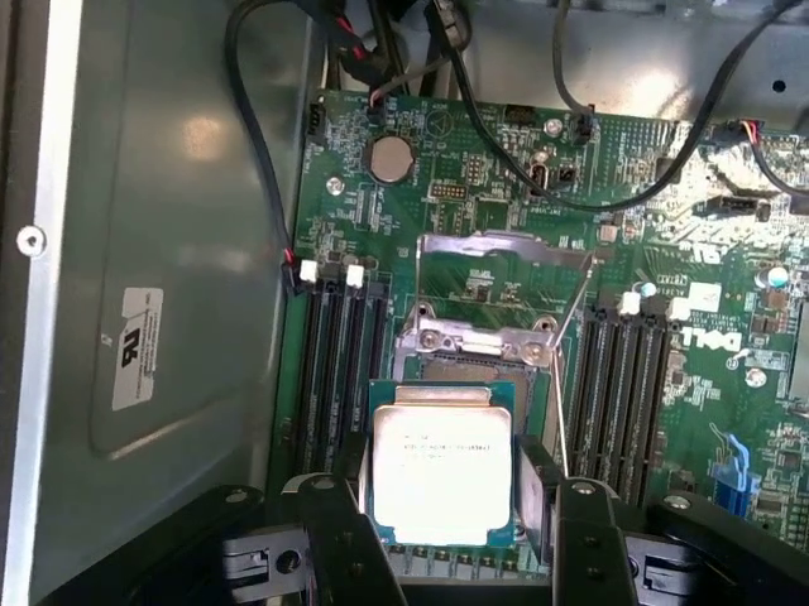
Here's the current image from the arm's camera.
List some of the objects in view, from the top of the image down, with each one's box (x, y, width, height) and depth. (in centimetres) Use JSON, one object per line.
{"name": "green motherboard", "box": [269, 92, 540, 458], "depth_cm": 21.8}
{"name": "black cable", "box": [751, 141, 58, 56], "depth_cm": 20.0}
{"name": "metal CPU socket bracket", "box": [393, 231, 212, 244], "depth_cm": 22.0}
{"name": "black memory slot", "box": [313, 292, 31, 179], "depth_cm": 22.6}
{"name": "black memory slot", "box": [293, 293, 31, 182], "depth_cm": 23.1}
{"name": "black memory slot", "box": [324, 293, 40, 178], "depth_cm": 22.7}
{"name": "black memory slot", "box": [351, 295, 37, 137], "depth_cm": 22.5}
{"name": "black memory slot", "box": [338, 298, 30, 145], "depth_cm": 22.7}
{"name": "black memory slot", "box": [569, 321, 31, 154], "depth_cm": 22.0}
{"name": "black memory slot", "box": [589, 323, 38, 158], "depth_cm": 21.9}
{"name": "black memory slot", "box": [580, 324, 38, 153], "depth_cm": 21.9}
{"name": "black memory slot", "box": [600, 324, 40, 163], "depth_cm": 21.7}
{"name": "black memory slot", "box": [618, 326, 47, 179], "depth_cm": 21.6}
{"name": "black memory slot", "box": [635, 332, 35, 173], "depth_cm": 21.7}

